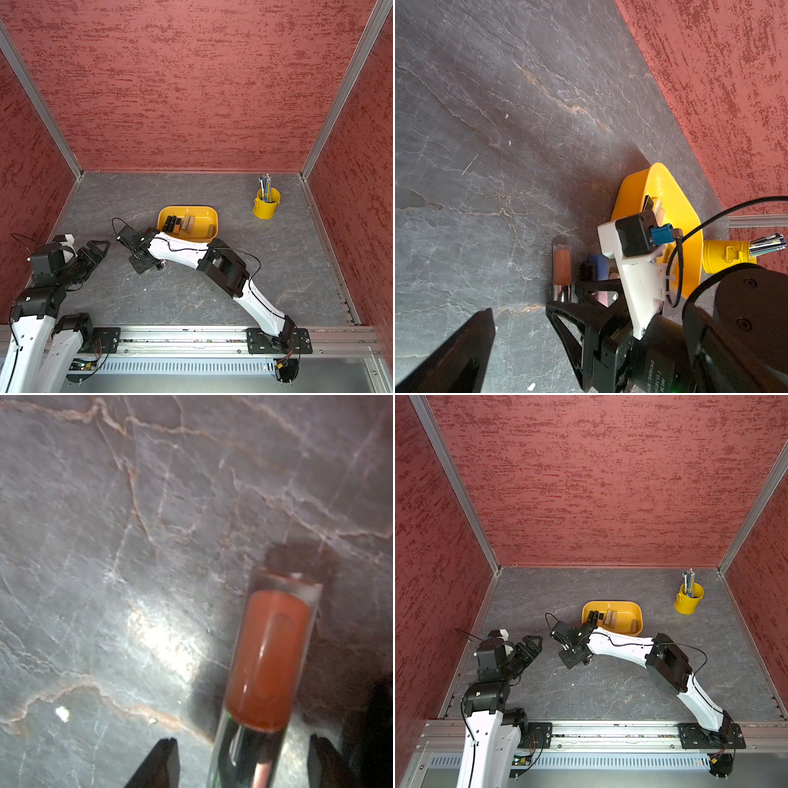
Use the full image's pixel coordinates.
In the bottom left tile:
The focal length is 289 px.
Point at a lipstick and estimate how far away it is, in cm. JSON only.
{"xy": [267, 661], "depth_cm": 8.5}
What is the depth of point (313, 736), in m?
0.10
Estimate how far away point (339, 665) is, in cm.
10.3
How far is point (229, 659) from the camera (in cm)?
10.7
